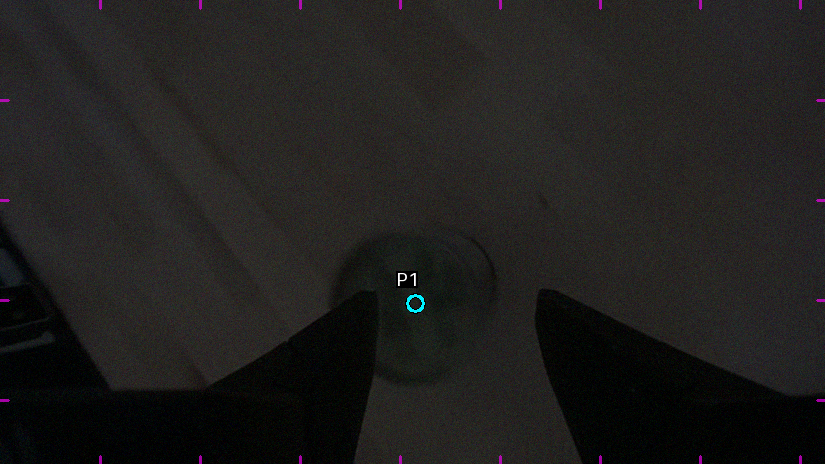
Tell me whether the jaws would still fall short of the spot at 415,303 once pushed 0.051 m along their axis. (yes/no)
yes
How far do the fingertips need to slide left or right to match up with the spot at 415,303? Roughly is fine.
0.01 m left
